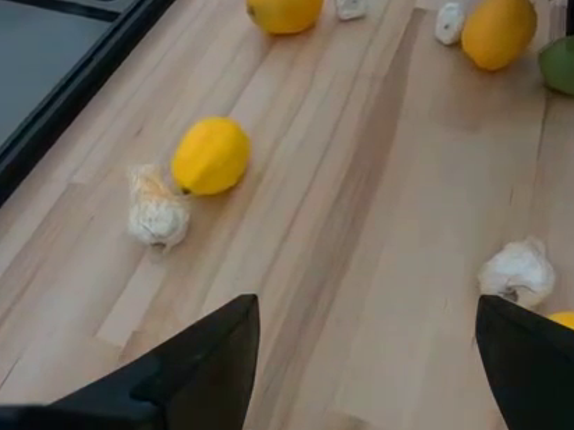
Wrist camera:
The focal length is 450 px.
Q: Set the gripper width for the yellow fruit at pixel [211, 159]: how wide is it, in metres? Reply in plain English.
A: The breadth of the yellow fruit at pixel [211, 159] is about 0.062 metres.
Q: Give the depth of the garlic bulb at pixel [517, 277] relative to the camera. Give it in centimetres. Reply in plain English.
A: The range from the camera to the garlic bulb at pixel [517, 277] is 26.4 centimetres.
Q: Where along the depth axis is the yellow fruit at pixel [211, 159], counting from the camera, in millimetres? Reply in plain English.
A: The depth of the yellow fruit at pixel [211, 159] is 314 millimetres.
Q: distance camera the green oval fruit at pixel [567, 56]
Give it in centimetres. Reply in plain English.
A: The green oval fruit at pixel [567, 56] sits 35.7 centimetres from the camera.
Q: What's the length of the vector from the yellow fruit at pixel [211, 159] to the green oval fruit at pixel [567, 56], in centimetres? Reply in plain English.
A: In the real scene, the yellow fruit at pixel [211, 159] and the green oval fruit at pixel [567, 56] are separated by 29.0 centimetres, point to point.
